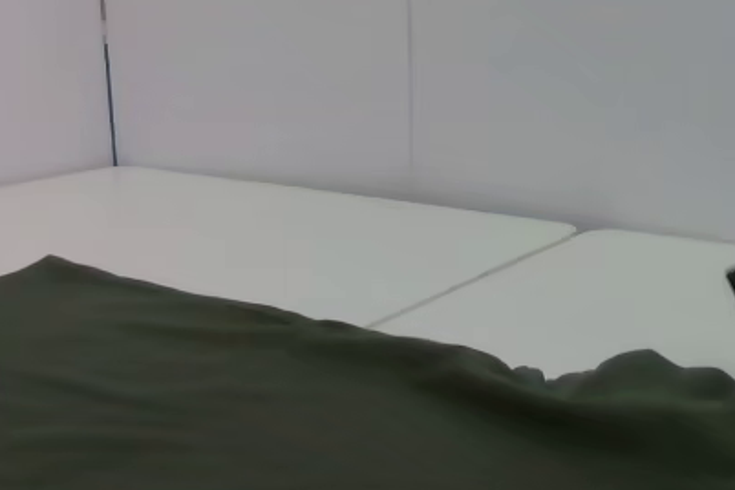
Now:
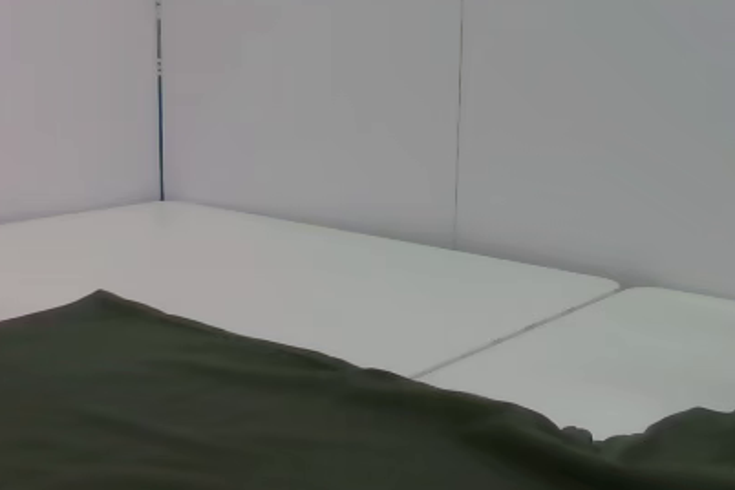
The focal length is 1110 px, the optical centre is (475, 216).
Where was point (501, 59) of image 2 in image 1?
[450, 7]
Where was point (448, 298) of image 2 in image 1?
[405, 250]
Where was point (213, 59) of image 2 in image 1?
[159, 20]
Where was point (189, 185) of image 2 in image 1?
[143, 148]
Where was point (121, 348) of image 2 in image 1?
[72, 311]
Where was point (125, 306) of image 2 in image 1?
[75, 270]
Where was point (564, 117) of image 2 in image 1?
[514, 64]
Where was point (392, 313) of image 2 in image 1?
[347, 266]
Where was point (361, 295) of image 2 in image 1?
[316, 250]
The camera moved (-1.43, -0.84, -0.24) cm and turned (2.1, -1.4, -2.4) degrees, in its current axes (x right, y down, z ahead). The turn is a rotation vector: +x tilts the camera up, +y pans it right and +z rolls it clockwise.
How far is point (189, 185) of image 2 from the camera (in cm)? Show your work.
In image 1: (143, 148)
Lens distortion: small
Without the rotation = (143, 148) rotated by (-2.1, 1.4, 2.4) degrees = (175, 176)
Shift in x = 175 - 189 = -14 px
Pixels from centre = 175 - 475 = -300 px
Depth = (focal length * move right - pixels from centre * move ahead) / shift = (1110 * (-1.43) - (-300) * (-0.24)) / (-14) = (-1587.3 - 72) / (-14) = -1659.3 / (-14) = 118.5 cm
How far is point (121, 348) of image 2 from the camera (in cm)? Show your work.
In image 1: (72, 311)
Lens distortion: small
Without the rotation = (72, 311) rotated by (-2.1, 1.4, 2.4) degrees = (97, 335)
Shift in x = 97 - 121 = -24 px
Pixels from centre = 97 - 475 = -378 px
Depth = (focal length * move right - pixels from centre * move ahead) / shift = (1110 * (-1.43) - (-378) * (-0.24)) / (-24) = (-1587.3 - 90.72) / (-24) = -1678.02 / (-24) = 69.9 cm
